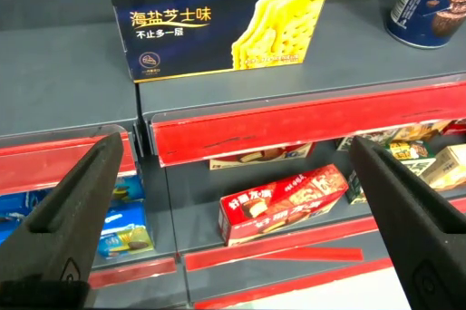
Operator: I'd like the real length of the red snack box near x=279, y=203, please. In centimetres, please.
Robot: 23.2 cm
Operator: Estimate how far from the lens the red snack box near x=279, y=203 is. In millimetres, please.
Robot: 483 mm
